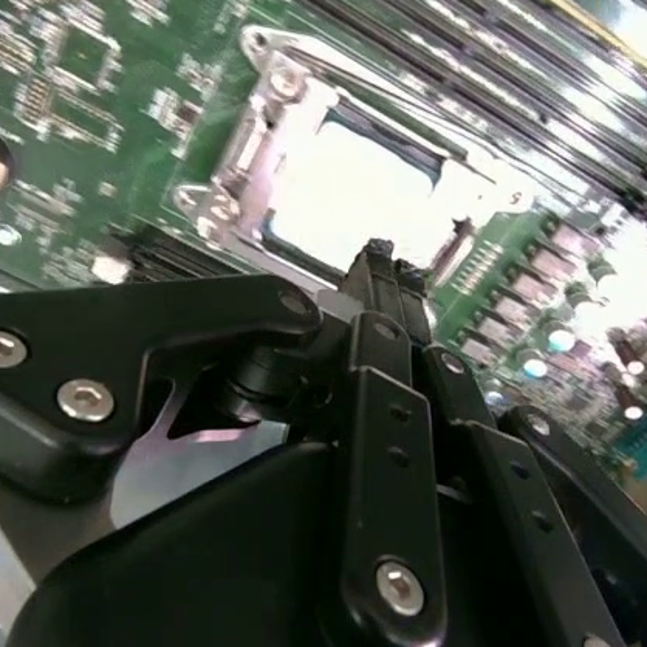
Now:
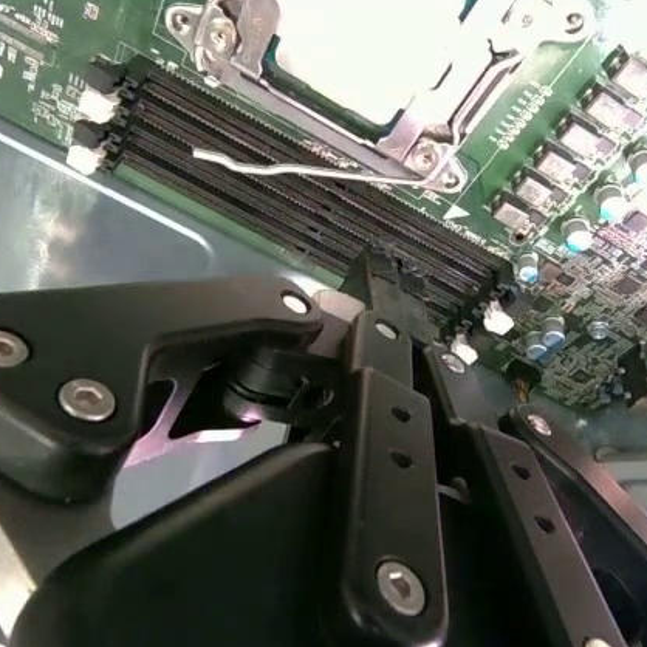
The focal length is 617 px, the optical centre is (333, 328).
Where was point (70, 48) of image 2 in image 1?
[84, 218]
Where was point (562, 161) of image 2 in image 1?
[515, 303]
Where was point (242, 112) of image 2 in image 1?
[239, 270]
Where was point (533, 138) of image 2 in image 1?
[489, 285]
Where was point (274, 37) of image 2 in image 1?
[270, 210]
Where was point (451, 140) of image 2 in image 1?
hidden
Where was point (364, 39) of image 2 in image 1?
[347, 212]
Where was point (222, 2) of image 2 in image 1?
[225, 183]
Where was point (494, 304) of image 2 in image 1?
hidden
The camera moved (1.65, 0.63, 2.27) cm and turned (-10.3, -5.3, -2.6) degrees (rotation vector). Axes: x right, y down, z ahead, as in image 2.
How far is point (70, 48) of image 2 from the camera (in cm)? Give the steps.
Match in image 1: (84, 218)
Lens distortion: small
Without the rotation = (84, 218) rotated by (10.3, 5.3, 2.6) degrees = (145, 94)
Shift in x = 145 - 70 = 75 px
Pixels from centre = 145 - 333 = -188 px
Depth = (focal length * move right - pixels from centre * move ahead) / shift = (617 * 1.65 - (-188) * 2.27) / 75 = (1018.05 - (-426.76)) / 75 = 1444.81 / 75 = 19.3 cm
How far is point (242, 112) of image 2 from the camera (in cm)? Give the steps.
Match in image 1: (239, 270)
Lens distortion: small
Without the rotation = (239, 270) rotated by (10.3, 5.3, 2.6) degrees = (300, 153)
Shift in x = 300 - 242 = 58 px
Pixels from centre = 300 - 333 = -33 px
Depth = (focal length * move right - pixels from centre * move ahead) / shift = (617 * 1.65 - (-33) * 2.27) / 58 = (1018.05 - (-74.91)) / 58 = 1092.96 / 58 = 18.8 cm
